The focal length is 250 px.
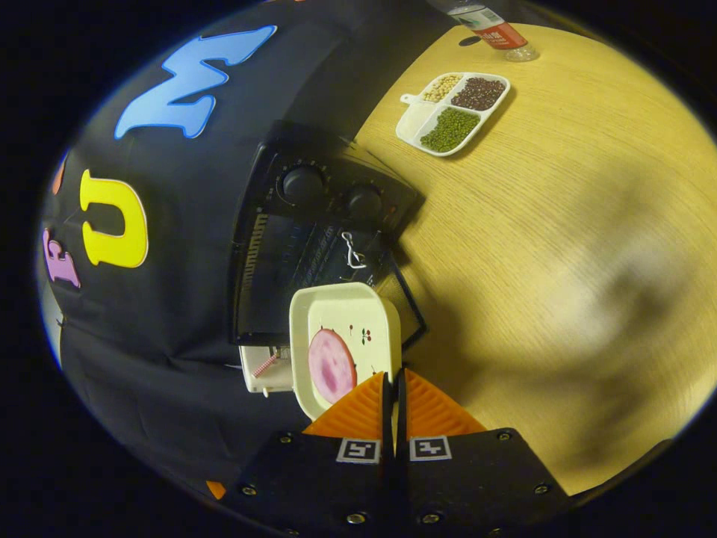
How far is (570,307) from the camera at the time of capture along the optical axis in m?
0.112

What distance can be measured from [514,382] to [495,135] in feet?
0.832

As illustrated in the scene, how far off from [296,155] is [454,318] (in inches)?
7.87

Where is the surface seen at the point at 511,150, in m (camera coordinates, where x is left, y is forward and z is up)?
(-0.132, 0.158, 0.124)

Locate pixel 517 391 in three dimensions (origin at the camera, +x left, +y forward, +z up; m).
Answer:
(-0.118, 0.130, -0.107)

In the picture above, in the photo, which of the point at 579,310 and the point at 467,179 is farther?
the point at 467,179

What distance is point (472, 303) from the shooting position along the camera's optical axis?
18.2 cm

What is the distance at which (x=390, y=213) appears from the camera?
0.744 ft

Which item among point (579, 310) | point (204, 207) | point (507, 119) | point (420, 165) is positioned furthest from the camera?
point (204, 207)

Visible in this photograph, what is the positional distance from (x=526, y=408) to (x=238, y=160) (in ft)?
1.846

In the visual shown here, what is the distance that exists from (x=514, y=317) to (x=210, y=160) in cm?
52.7

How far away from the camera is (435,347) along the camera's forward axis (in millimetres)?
206

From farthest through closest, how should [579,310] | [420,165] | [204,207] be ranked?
1. [204,207]
2. [420,165]
3. [579,310]

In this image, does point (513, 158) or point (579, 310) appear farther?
point (513, 158)

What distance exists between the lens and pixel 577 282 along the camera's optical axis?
10.9cm

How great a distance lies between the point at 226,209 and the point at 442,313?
0.462m

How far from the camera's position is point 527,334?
0.136 m

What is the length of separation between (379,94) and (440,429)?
1.809ft

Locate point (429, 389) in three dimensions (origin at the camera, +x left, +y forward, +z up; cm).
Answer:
(-3.4, 10.3, -7.0)

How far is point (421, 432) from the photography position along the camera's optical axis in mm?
70

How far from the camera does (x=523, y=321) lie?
14.1 cm

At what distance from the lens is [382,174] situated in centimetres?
19.2
